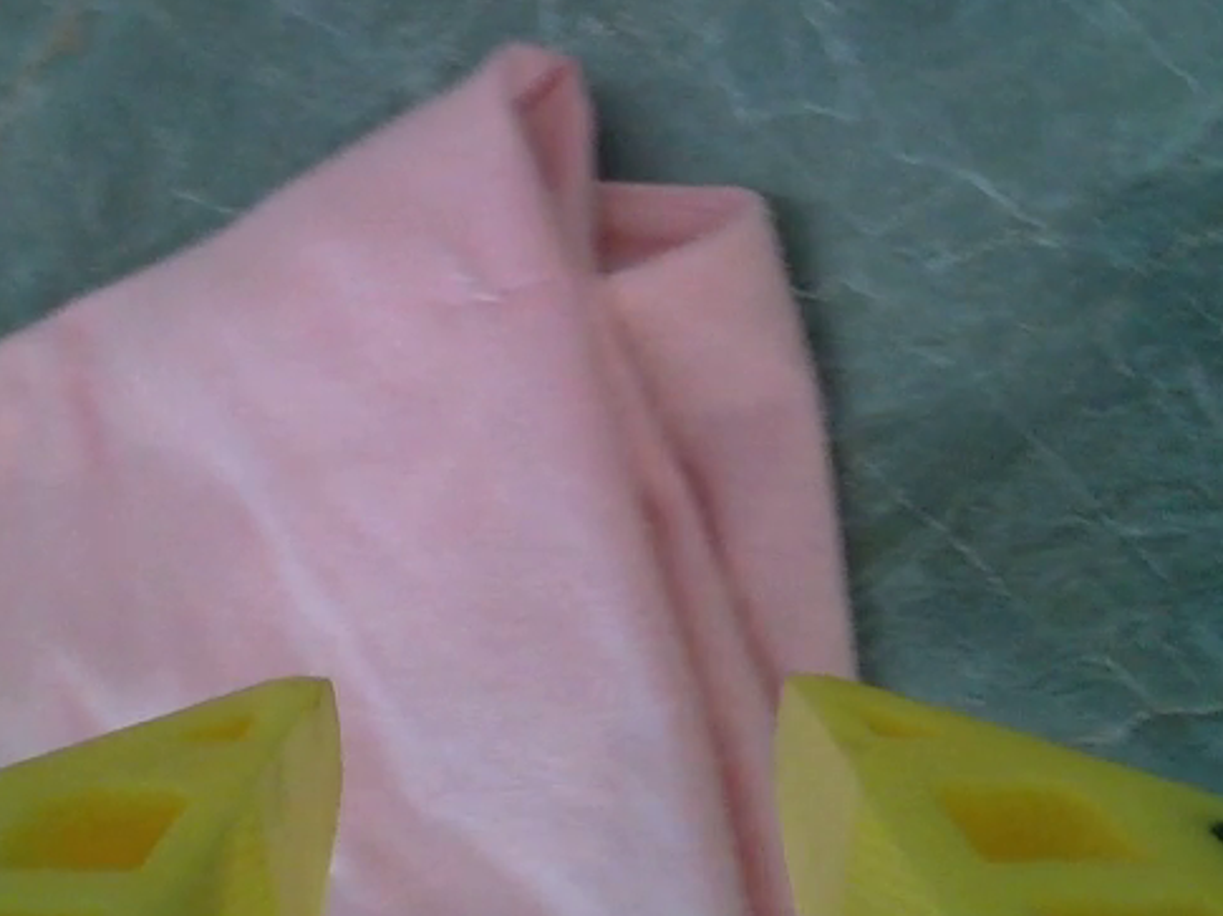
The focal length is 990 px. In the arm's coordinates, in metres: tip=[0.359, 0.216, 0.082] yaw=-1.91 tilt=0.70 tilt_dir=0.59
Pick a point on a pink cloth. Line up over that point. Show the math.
Pink cloth: pixel (455, 440)
Going straight down, the gripper lands at: (779, 578)
Gap right in the image: about -0.046 m
Gap up in the image: about 0.018 m
Image right, in the arm's axes = (cos(yaw), sin(yaw)) = (cos(-1.91), sin(-1.91)) = (-0.333, -0.943)
Image up, in the arm's axes = (-sin(yaw), cos(yaw)) = (0.943, -0.333)
Move = gap right * image right + gap up * image up = -0.046 * (-0.333, -0.943) + 0.018 * (0.943, -0.333) = (0.032, 0.037) m
New position = tip + move = (0.359, 0.216) + (0.032, 0.037) = (0.391, 0.253) m
Length of the move = sqrt(0.032^2 + 0.037^2) = 0.049 m
Lined up before the move (within 0.02 m)? 0.049 >= 0.02, so no
